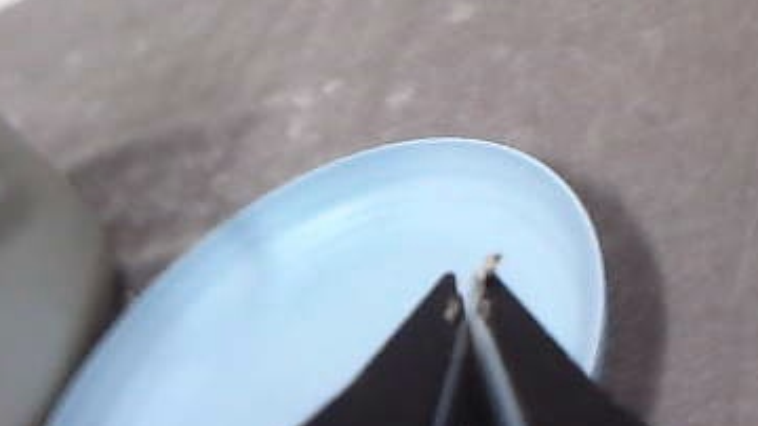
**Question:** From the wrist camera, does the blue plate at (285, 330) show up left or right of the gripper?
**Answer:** Hmm, left.

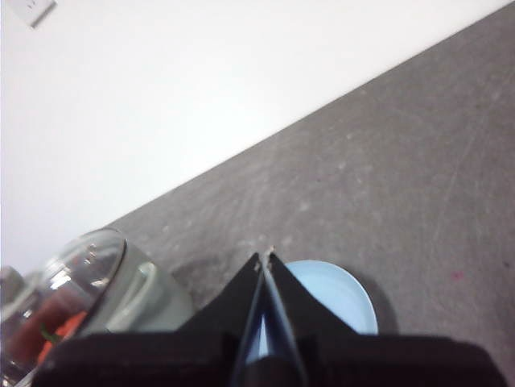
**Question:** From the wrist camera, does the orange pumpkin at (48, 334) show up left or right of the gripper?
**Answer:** Hmm, left.

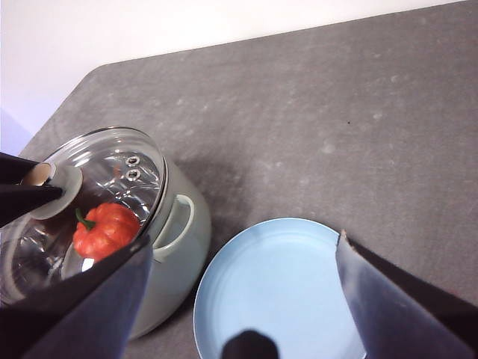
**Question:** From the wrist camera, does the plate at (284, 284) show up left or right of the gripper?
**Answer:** Hmm, right.

